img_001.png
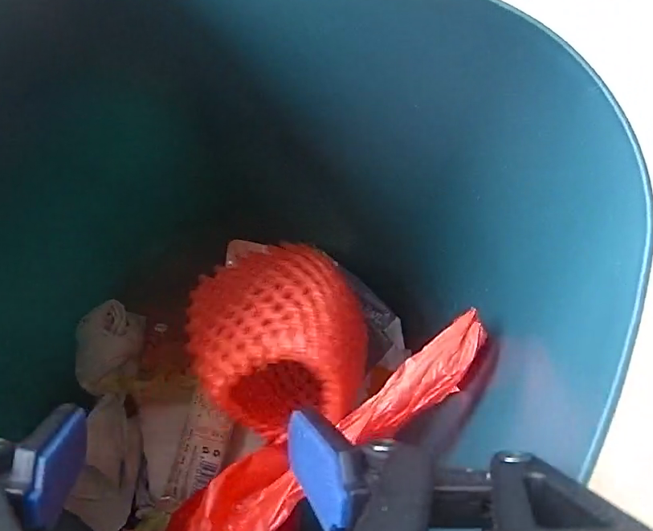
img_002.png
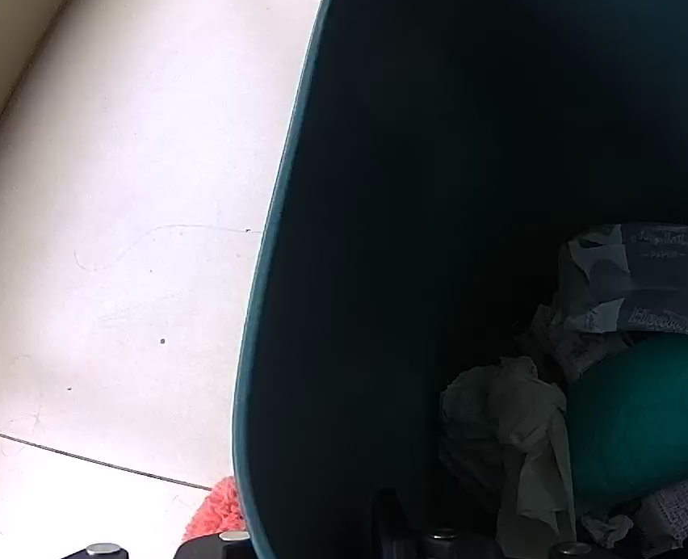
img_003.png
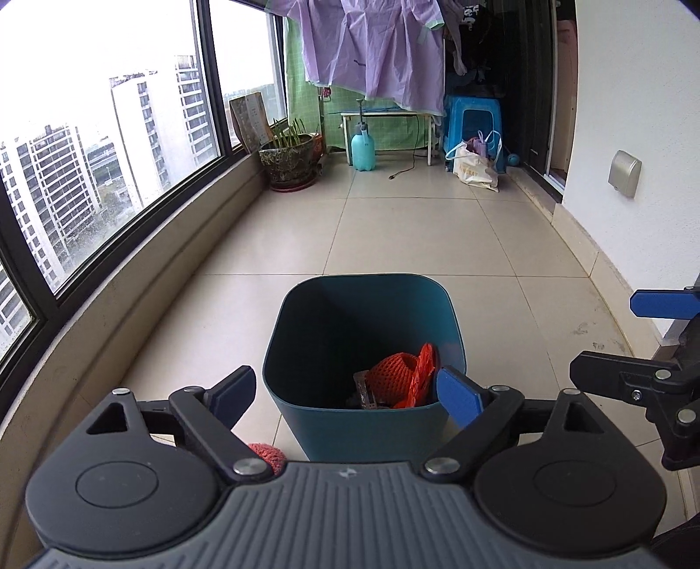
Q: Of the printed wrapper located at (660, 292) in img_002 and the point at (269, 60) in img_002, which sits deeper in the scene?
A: The point at (269, 60) in img_002.
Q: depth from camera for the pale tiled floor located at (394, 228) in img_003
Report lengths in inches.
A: 45.4 inches.
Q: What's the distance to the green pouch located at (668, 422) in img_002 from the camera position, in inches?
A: 10.8 inches.
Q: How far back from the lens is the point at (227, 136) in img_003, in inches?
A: 51.3 inches.
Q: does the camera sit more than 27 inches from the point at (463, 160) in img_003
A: Yes.
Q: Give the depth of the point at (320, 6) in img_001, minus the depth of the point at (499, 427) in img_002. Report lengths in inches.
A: -5.5 inches.
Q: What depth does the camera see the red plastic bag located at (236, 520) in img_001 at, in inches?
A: 8.7 inches.
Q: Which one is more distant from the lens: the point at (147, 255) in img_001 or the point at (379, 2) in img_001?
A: The point at (147, 255) in img_001.
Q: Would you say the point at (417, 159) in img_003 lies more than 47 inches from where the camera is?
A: Yes.
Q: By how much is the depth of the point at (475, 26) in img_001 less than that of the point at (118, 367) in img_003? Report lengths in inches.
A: 21.2 inches.
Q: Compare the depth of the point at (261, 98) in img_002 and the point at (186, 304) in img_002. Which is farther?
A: The point at (261, 98) in img_002.
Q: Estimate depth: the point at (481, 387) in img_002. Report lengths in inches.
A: 13.1 inches.
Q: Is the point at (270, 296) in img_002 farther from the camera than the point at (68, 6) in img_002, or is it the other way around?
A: The point at (68, 6) in img_002.
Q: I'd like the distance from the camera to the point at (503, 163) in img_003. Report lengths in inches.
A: 59.7 inches.
